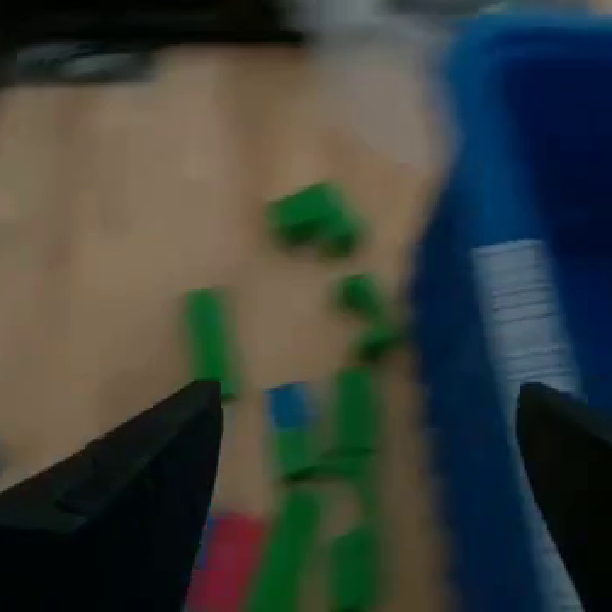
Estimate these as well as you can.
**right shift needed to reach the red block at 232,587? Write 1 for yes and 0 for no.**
0

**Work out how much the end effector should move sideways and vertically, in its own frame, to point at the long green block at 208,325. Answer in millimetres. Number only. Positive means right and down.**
(-97, 105)

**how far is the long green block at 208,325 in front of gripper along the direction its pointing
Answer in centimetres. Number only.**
29.4

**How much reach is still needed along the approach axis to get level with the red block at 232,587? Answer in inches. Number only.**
6.3

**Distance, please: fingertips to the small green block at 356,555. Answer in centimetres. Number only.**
28.1

